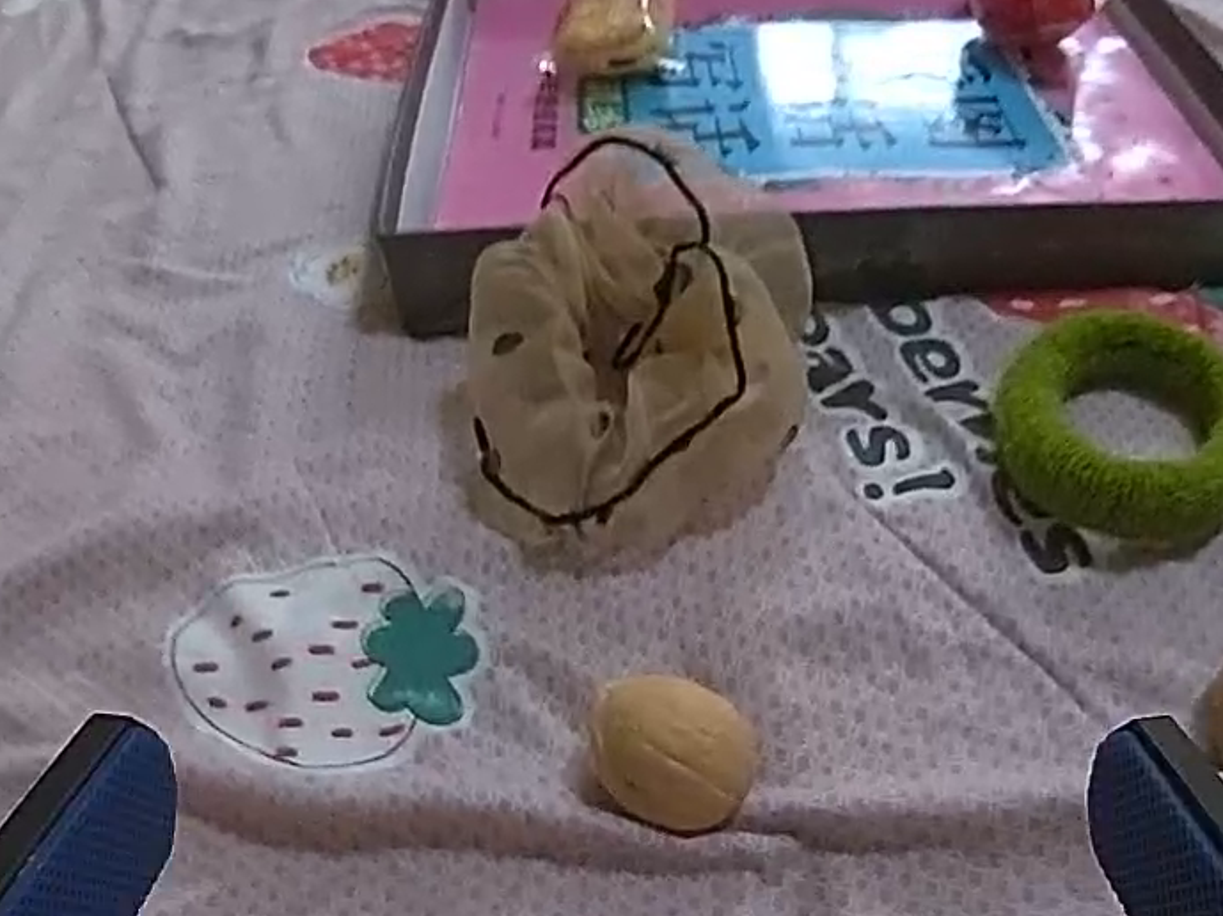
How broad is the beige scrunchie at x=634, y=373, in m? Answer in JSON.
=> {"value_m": 0.084}
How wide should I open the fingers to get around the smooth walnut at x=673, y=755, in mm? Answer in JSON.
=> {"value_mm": 34}
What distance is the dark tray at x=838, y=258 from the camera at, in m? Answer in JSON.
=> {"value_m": 0.320}
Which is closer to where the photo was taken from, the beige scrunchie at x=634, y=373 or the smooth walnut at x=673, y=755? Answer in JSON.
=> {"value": "smooth walnut"}
